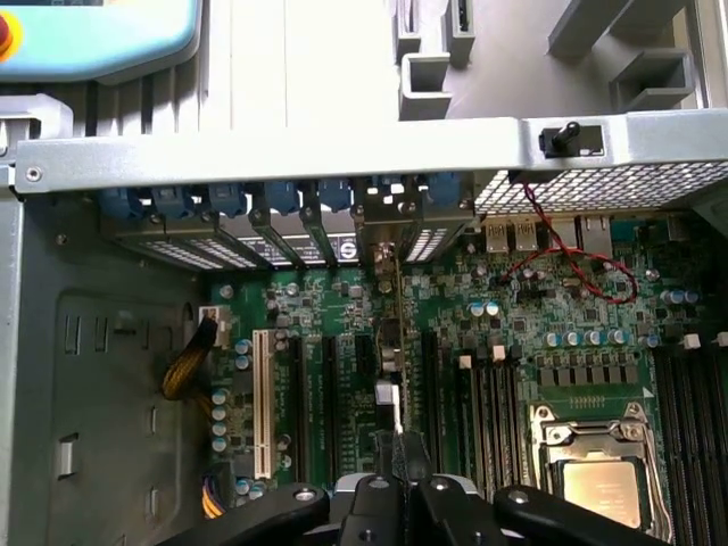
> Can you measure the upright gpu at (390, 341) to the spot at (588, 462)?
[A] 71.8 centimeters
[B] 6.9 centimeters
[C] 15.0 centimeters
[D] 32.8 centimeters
[C]
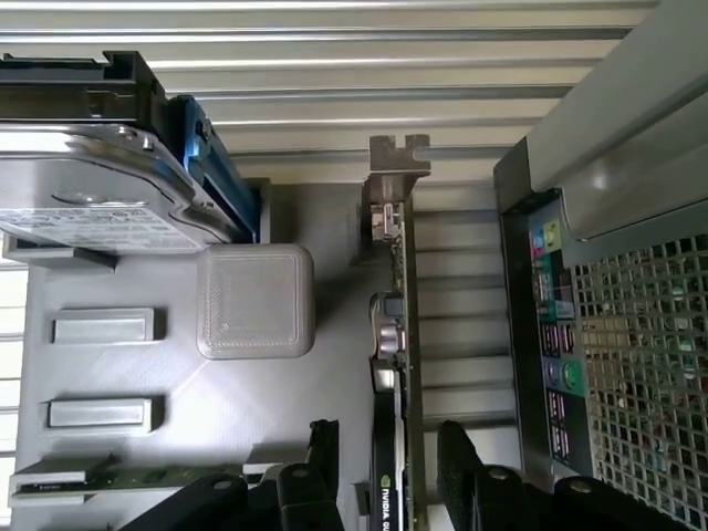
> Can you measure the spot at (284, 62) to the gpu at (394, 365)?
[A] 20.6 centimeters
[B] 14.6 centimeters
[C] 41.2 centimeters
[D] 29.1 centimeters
[A]
